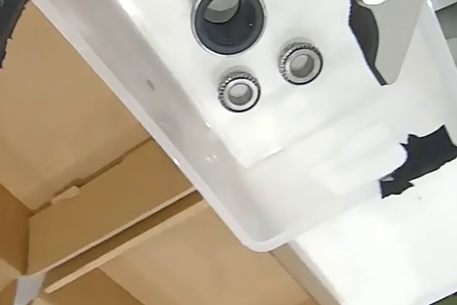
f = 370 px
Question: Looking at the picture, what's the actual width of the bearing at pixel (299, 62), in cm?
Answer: 3.8 centimetres

